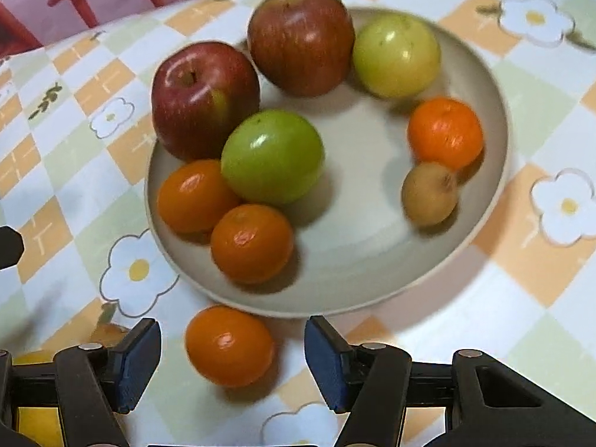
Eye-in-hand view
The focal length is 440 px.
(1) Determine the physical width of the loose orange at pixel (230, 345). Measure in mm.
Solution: 41
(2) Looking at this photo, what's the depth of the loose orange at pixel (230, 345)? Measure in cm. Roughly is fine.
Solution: 18
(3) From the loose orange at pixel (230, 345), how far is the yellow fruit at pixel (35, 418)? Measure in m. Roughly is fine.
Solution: 0.09
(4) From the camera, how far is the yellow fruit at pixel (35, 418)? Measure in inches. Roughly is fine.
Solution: 6
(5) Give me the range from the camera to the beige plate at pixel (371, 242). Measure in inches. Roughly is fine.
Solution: 8
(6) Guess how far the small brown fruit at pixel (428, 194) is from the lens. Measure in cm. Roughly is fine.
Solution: 17
